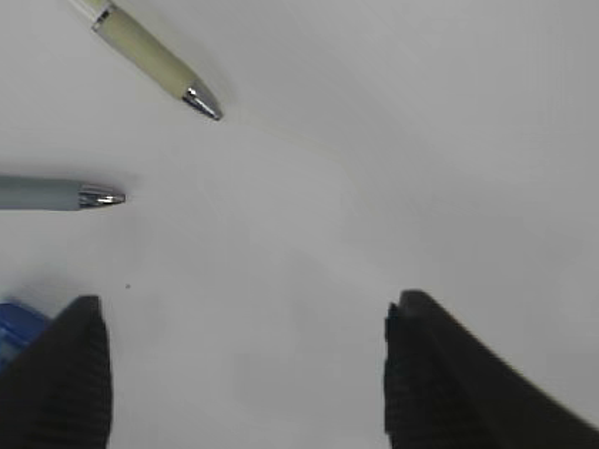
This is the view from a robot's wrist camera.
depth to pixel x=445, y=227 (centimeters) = 28
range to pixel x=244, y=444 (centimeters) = 30
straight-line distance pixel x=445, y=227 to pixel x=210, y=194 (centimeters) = 9
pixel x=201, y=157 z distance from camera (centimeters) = 26
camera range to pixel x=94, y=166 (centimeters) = 26
